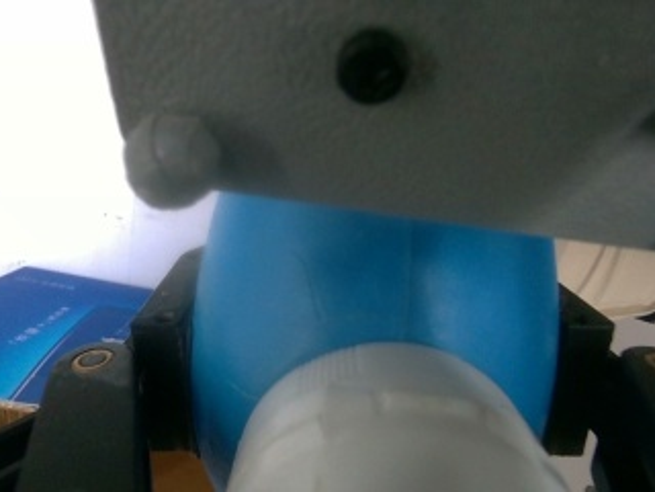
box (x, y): (3, 329)
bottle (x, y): (369, 277)
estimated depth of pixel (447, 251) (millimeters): 70
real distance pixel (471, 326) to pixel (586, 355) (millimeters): 25
